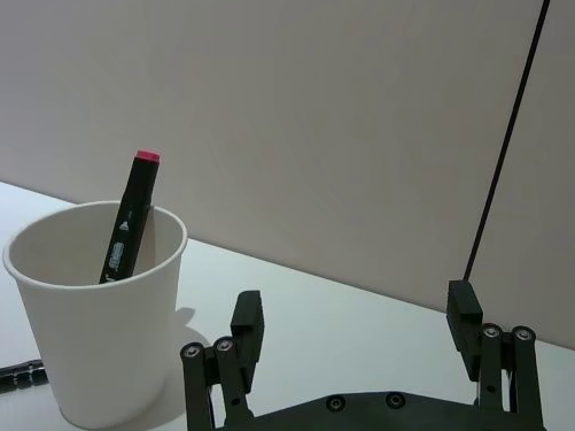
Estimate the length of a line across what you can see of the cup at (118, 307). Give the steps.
Actual span ≈ 13.5 cm
Opposite edges: (79, 204), (153, 401)
Apparent span = √((153 − 79)² + (401 − 204)²) = 210 px
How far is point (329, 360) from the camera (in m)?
0.346
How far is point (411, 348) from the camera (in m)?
0.365
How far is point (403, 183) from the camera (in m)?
0.380
